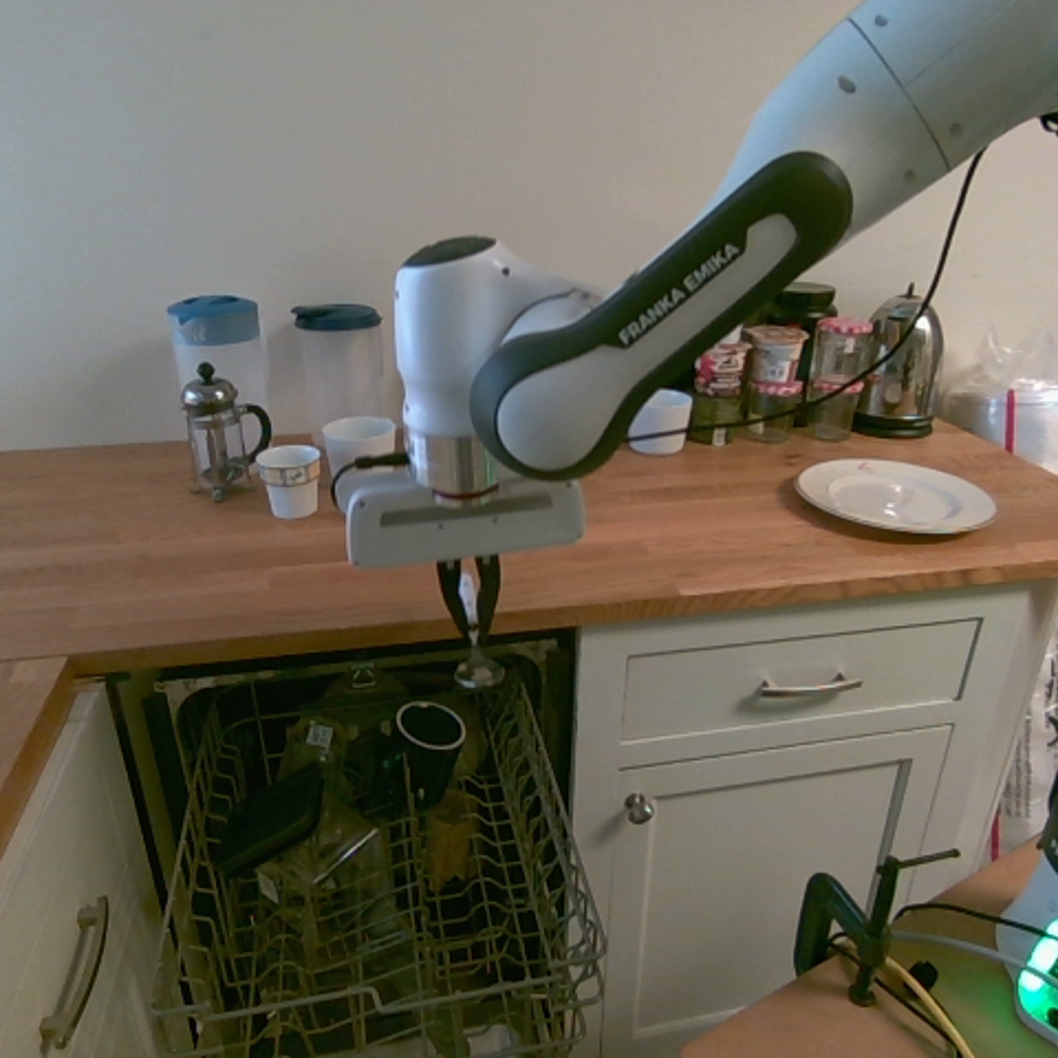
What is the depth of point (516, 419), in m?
0.539
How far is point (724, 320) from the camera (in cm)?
50.9
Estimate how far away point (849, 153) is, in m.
0.488
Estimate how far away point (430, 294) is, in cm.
60.3
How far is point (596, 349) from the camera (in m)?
0.521
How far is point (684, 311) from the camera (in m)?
0.508
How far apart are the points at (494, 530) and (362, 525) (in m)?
0.108
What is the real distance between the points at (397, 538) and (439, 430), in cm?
10.9
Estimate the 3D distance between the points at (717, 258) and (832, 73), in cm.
11.9
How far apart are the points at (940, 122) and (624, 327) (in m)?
0.199
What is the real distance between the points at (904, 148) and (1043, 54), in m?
0.076
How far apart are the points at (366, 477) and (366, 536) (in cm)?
4.8
